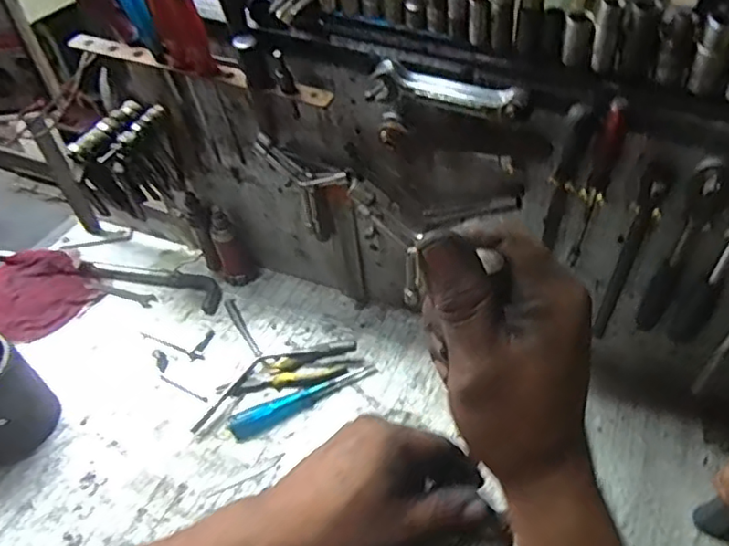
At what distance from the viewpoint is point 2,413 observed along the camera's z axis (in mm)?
754

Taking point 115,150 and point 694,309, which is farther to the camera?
point 115,150

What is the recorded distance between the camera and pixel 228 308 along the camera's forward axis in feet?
3.116

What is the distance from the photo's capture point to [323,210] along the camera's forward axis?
2.736 feet

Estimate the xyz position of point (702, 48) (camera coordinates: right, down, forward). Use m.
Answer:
(0.286, -0.190, 0.496)

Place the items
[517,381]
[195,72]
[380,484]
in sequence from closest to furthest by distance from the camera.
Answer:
[517,381] < [380,484] < [195,72]

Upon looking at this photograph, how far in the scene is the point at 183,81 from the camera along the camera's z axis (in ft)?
2.605

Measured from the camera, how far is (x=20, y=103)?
90.3 centimetres

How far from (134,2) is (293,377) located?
1.534ft

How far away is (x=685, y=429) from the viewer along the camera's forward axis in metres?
0.737

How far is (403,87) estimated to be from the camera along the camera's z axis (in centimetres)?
63.2

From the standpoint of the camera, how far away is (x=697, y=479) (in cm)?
68.9

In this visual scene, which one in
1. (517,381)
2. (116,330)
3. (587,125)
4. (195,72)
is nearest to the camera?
(517,381)

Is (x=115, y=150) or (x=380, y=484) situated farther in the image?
(x=115, y=150)

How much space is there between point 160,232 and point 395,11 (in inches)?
23.80

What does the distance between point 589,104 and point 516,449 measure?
41.9 centimetres

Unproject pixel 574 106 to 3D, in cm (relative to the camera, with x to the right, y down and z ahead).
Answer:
(20.2, -15.8, 57.2)

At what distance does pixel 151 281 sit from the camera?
3.314 ft

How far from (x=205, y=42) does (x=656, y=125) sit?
0.485 meters

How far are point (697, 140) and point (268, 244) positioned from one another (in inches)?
25.02

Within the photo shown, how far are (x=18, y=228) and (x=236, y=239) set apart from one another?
46.0cm

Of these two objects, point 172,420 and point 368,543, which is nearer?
point 368,543

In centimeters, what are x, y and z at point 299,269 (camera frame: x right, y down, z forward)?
(-9.7, -0.2, 100.5)
